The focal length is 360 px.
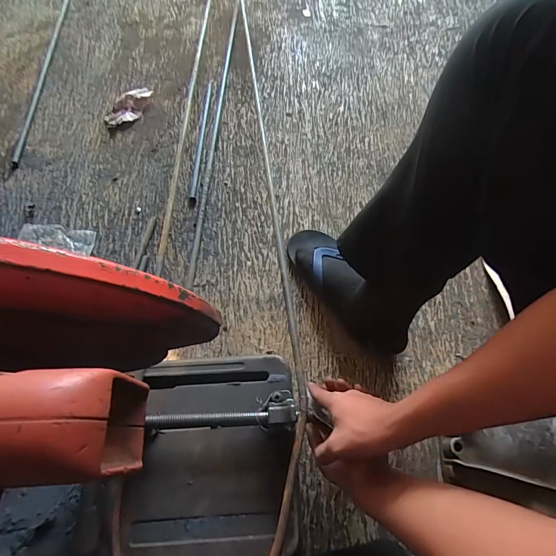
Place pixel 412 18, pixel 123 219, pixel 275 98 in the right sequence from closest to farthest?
pixel 123 219, pixel 275 98, pixel 412 18

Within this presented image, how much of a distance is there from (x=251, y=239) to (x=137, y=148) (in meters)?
0.336

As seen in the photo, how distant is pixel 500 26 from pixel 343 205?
480 millimetres

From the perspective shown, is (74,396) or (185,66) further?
(185,66)

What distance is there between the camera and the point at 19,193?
736 mm

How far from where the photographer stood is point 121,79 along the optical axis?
87.4 cm

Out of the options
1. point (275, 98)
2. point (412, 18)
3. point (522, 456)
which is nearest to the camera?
point (522, 456)

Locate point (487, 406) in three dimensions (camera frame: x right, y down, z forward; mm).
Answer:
(180, 111, 312)

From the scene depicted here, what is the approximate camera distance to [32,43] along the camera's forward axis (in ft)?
3.051

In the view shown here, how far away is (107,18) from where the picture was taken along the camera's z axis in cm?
97.6

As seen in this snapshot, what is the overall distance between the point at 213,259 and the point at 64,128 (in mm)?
479

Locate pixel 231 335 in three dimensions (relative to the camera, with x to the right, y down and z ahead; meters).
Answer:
(-0.080, 0.098, 0.626)

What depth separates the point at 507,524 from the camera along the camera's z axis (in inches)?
10.60

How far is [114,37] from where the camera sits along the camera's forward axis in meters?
0.941

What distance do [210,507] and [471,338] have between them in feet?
1.620

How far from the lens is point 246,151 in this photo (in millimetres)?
802

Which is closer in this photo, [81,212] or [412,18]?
[81,212]

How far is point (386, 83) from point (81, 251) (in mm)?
812

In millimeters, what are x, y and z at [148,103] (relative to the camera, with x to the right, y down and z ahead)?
(-302, -408, 846)

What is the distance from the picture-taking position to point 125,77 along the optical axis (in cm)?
87.8

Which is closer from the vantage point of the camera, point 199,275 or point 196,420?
point 196,420

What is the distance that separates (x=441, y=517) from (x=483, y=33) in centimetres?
39.4

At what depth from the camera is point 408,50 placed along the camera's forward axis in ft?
3.177
